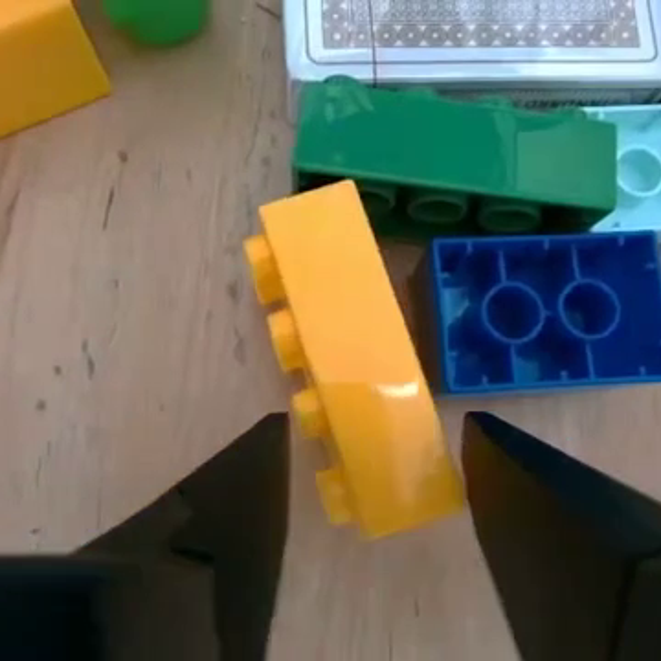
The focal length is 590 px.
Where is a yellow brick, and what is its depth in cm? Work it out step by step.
Pixel: (344, 358)
Edges: (291, 197), (402, 529)
Size in the image = √((402 − 291)² + (529 − 197)²) = 350 px
True size ≈ 6.3 cm
Distance from the camera = focal length × true size ÷ size in the image = 590 × 6.3 ÷ 350 = 10.6 cm
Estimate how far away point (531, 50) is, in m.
0.135
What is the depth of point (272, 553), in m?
0.086
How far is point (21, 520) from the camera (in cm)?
12.6
